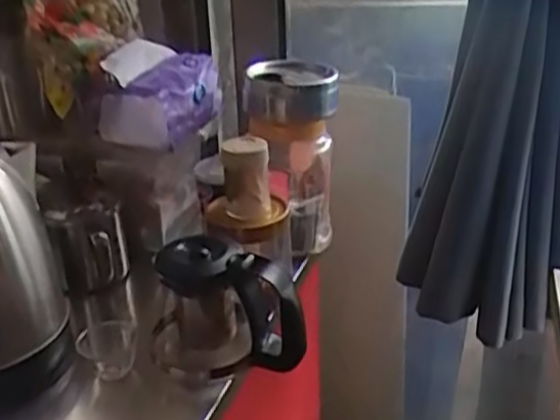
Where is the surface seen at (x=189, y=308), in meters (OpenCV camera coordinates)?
(-0.078, 0.086, 0.612)

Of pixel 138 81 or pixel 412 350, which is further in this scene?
pixel 412 350

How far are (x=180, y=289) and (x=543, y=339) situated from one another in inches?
22.80

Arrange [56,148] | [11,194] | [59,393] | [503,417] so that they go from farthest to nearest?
[503,417], [56,148], [59,393], [11,194]

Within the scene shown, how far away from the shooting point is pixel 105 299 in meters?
0.760

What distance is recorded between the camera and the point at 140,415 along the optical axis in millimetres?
648

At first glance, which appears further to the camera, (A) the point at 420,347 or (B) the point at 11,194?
(A) the point at 420,347

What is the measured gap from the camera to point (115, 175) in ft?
2.594

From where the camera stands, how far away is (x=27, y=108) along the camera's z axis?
0.776 metres

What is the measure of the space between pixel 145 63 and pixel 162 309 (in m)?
0.253

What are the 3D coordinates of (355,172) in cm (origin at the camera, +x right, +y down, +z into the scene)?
(11.4, -5.6, 104.8)

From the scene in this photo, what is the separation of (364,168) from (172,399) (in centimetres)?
50.4

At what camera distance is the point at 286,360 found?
0.608 meters

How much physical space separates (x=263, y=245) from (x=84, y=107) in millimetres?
239

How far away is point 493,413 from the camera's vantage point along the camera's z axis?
3.756 feet

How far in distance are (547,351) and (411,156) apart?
353mm

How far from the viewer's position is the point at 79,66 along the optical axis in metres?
0.712

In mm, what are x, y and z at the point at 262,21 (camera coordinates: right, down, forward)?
(-19, -203, 755)

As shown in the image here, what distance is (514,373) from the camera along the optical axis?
1.051 meters

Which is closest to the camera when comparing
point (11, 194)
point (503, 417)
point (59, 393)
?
point (11, 194)

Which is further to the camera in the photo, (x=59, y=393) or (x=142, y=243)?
(x=142, y=243)

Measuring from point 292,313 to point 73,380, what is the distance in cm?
23.1

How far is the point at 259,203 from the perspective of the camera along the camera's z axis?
0.675 m
